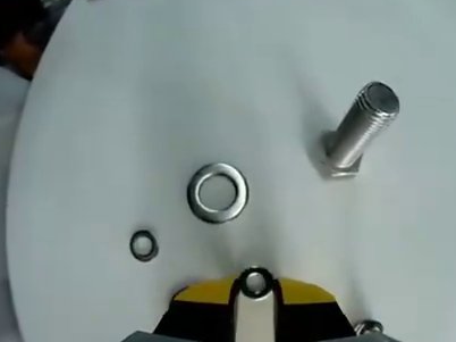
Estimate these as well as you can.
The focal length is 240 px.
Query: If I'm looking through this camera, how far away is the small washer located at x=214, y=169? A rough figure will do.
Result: ~14 cm.
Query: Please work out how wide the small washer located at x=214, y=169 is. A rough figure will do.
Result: ~4 cm.
